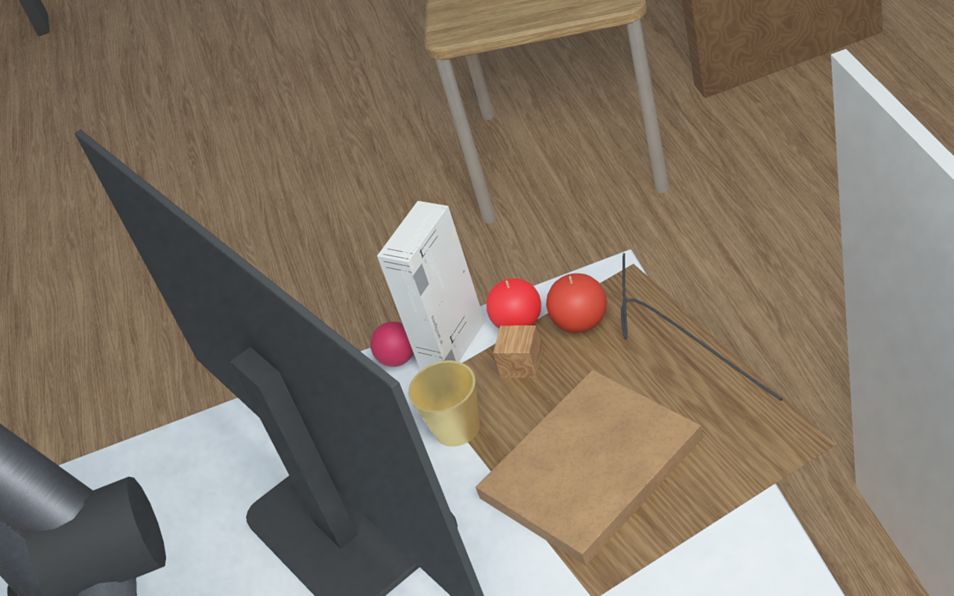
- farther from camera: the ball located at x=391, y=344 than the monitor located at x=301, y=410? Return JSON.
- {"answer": true}
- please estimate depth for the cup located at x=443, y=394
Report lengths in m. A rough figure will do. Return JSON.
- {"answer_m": 1.6}
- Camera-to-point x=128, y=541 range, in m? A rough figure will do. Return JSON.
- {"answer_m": 1.1}
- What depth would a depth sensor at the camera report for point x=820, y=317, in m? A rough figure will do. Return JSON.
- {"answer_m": 2.5}
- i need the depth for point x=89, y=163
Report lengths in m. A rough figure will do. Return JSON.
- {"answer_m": 3.5}
